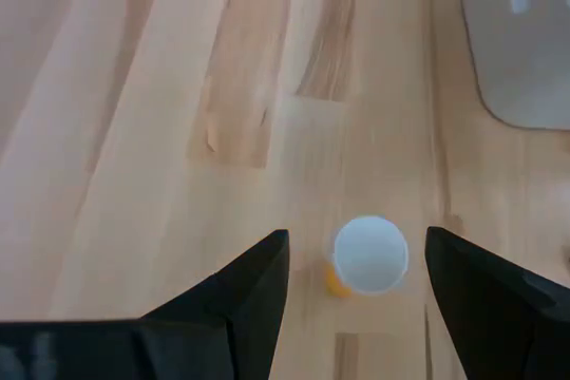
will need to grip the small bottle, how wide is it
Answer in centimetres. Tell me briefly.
Best guess: 2.6 cm.

